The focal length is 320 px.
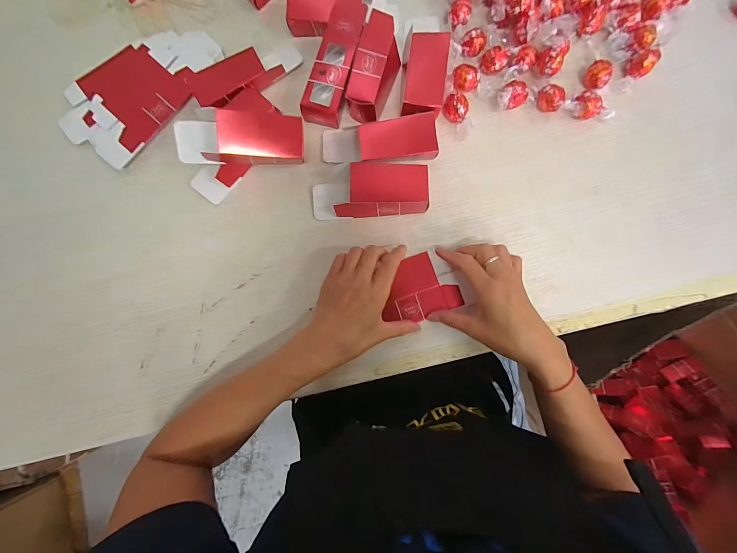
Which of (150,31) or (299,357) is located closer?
(299,357)

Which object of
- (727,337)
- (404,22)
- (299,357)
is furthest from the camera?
(727,337)

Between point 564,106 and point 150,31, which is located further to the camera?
point 150,31

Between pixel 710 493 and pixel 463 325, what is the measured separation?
972 mm

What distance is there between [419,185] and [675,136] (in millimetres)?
339

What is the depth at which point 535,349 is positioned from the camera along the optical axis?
12.26 inches

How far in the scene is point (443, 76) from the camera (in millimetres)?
372

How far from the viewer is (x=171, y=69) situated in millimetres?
408

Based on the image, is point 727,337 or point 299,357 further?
point 727,337

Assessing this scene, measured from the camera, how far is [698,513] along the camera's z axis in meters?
0.779

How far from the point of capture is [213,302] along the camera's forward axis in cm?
40.0

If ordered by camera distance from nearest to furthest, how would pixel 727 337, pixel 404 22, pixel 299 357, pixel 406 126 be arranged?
pixel 299 357
pixel 406 126
pixel 404 22
pixel 727 337

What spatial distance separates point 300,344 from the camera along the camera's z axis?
327mm

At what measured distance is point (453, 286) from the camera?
15.16 inches

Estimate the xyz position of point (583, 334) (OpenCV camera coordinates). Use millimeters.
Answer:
(482, 131, 712)

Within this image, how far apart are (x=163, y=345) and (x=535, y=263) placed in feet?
1.623

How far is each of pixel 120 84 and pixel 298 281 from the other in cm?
34.6

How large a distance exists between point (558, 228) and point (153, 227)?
1.740 ft

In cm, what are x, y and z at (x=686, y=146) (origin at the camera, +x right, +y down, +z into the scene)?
(40.1, -16.5, 40.2)

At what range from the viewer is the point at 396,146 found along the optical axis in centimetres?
37.6

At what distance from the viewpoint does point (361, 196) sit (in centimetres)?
36.6

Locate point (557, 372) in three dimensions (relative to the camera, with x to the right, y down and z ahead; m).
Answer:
(0.187, 0.095, 0.315)

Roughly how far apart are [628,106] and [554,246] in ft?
0.658
